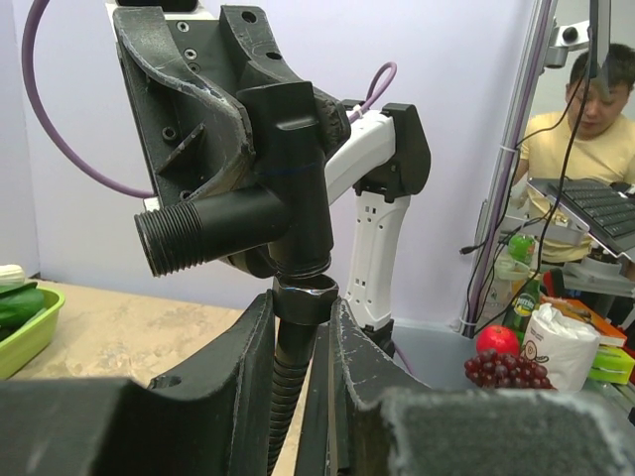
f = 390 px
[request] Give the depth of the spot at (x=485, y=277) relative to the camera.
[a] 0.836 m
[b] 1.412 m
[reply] [a]
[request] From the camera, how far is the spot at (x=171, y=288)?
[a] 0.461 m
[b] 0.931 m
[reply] [b]
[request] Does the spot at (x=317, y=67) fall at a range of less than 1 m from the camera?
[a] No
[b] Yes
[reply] [b]
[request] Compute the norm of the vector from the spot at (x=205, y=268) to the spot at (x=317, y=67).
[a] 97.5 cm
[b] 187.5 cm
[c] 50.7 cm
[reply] [c]
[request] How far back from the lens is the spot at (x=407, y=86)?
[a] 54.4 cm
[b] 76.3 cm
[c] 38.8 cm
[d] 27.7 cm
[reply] [b]
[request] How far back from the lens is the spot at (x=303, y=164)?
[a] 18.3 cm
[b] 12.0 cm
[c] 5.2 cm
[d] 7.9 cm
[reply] [b]
